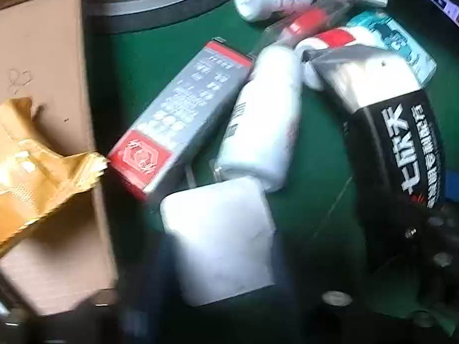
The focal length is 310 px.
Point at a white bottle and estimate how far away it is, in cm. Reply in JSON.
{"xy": [257, 147], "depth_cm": 13.5}
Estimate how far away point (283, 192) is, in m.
0.158
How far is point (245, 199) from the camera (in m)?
0.132
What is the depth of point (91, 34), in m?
0.185
